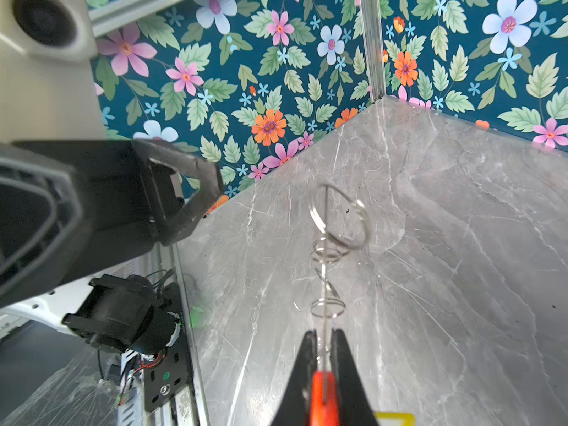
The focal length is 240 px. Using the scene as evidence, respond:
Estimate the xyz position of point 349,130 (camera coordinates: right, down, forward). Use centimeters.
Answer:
(19.3, -22.2, 65.9)

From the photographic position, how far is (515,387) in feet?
0.761

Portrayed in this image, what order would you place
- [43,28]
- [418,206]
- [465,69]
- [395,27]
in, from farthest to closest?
[395,27] > [465,69] > [418,206] > [43,28]

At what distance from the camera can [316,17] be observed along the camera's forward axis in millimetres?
593

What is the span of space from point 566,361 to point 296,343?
0.327 m

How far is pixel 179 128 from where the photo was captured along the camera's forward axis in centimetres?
61.7

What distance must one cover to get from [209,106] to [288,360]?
54.7 cm

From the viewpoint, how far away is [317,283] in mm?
413

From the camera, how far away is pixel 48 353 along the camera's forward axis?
0.557 m

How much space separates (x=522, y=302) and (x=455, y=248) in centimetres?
10.3

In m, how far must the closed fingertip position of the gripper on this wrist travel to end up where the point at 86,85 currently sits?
0.179

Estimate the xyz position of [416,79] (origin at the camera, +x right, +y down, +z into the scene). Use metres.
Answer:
(0.368, -0.347, 0.604)

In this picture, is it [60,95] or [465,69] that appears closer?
[60,95]

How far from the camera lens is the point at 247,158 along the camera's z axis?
2.361 ft

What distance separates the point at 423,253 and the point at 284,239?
0.869 ft

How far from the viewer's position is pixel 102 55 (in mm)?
502

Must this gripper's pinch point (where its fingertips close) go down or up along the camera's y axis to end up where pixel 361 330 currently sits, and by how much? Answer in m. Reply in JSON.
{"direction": "down", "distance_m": 0.112}

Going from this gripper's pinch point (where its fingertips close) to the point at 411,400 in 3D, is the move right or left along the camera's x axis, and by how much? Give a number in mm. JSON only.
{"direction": "right", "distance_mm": 136}

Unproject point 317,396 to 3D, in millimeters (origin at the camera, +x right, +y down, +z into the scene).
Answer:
(10, 48, 67)

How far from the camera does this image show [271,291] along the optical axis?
1.449 ft

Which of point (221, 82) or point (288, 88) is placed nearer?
point (221, 82)

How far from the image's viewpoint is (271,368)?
36.2cm

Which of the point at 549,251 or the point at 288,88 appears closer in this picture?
the point at 549,251

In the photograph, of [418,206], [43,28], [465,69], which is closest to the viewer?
[43,28]

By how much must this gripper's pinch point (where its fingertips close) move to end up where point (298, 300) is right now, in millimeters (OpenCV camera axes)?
(12, 91, 314)

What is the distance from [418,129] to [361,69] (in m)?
0.294

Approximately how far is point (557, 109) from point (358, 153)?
385mm
